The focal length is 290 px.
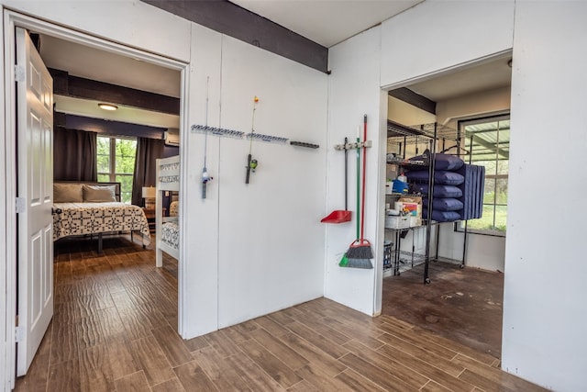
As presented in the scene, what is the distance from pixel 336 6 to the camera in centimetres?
243

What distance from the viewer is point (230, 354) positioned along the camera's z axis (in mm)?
2090

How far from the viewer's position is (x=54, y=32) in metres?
1.77

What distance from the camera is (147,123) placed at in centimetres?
734

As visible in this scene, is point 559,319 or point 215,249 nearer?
point 559,319

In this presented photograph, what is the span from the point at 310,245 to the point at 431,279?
194 centimetres

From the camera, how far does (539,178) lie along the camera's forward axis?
1808 mm

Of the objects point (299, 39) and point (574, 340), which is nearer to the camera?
point (574, 340)

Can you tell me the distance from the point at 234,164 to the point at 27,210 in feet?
4.55

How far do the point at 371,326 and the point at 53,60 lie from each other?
14.8 feet

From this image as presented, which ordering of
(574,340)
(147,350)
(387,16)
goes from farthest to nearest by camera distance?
(387,16) → (147,350) → (574,340)

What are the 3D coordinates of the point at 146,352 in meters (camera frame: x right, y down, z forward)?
(-1.07, 1.13, 2.11)

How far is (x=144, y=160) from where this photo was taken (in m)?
7.60

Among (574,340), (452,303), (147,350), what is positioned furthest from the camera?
(452,303)

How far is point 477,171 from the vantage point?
13.7ft

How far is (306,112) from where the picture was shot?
9.78ft

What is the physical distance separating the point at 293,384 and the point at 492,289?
2.97 m

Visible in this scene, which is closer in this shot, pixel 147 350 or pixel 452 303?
pixel 147 350

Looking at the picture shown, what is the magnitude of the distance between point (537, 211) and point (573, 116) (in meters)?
0.59

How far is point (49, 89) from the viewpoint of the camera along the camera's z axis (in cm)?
244

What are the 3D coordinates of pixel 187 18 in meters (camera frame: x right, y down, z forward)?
(-0.80, -1.34, 2.20)

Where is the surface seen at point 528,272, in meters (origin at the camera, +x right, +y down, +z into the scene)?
(1.50, 0.49, 1.85)

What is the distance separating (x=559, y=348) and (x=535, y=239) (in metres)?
0.65
